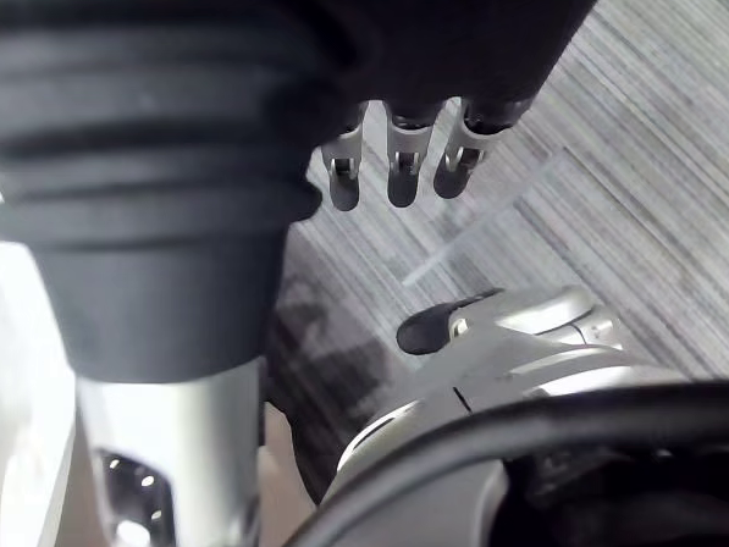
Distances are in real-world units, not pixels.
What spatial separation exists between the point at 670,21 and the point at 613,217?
308mm

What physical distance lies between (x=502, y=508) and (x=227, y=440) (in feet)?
0.478

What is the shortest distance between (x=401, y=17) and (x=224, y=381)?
3.26 inches

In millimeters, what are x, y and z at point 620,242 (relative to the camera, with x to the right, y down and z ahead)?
(366, -44, 550)

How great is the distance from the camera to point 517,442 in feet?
0.409

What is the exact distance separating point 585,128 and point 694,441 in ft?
1.935

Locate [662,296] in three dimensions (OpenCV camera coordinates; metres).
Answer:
(0.415, 0.032, 0.533)

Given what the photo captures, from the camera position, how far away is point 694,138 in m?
0.548

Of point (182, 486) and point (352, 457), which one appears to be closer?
point (182, 486)

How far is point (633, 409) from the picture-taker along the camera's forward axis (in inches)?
4.63

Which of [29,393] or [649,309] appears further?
[649,309]

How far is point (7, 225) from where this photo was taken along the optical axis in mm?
49

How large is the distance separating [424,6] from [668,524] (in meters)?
0.191

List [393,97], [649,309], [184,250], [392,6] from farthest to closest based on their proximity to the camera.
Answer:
[649,309], [393,97], [392,6], [184,250]

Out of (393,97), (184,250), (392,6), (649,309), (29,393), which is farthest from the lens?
(649,309)

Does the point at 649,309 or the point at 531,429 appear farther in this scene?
the point at 649,309

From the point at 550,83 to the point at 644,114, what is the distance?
0.456 feet

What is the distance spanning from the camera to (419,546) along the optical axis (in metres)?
0.097

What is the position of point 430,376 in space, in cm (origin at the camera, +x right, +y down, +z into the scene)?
(3.8, 5.9, 21.0)

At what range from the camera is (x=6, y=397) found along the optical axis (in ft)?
0.682

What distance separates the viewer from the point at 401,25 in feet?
0.280

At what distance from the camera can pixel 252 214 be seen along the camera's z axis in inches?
2.19

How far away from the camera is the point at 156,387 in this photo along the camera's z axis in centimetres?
5.5
